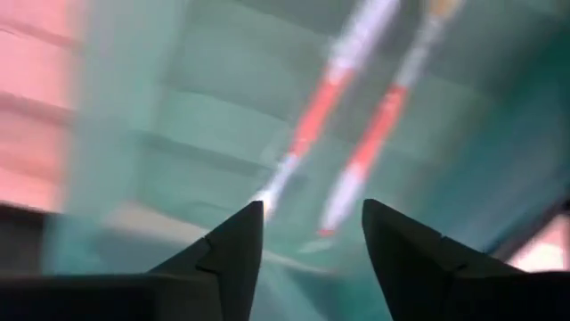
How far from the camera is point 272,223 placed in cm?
22.0

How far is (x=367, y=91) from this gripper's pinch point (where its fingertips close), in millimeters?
88

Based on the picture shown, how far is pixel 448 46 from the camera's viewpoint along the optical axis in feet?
0.500

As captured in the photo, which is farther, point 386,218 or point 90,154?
point 90,154

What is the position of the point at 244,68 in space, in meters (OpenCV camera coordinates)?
(-0.025, -0.051, 0.160)

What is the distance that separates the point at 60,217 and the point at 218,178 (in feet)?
0.445

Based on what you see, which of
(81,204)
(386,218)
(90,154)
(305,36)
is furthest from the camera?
(81,204)

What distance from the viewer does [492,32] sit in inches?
5.84

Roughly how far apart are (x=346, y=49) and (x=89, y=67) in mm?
142

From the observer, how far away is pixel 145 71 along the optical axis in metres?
0.160

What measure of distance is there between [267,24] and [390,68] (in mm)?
70

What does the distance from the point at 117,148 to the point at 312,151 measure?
0.127m

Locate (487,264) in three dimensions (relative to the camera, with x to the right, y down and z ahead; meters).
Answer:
(0.041, 0.022, 0.059)

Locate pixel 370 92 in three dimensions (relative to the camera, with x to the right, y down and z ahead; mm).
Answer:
(47, -39, 166)

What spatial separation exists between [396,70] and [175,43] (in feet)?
0.398

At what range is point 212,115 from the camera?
0.573ft

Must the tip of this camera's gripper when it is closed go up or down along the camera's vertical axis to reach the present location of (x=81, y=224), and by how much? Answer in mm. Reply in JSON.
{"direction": "down", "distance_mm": 32}

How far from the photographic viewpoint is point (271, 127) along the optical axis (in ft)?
0.586

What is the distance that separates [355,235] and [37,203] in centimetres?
24.5

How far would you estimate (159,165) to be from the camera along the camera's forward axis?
194 mm

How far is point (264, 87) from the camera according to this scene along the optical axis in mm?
165

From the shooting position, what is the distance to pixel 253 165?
0.193 m

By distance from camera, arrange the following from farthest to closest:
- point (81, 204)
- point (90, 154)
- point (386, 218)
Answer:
point (81, 204) → point (90, 154) → point (386, 218)

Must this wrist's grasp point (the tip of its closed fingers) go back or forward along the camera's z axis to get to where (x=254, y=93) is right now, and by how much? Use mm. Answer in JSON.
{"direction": "forward", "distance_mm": 58}

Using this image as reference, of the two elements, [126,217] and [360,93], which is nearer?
[360,93]

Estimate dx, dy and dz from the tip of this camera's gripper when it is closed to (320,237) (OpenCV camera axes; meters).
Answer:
(0.013, 0.042, 0.118)

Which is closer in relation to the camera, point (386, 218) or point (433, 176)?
point (386, 218)
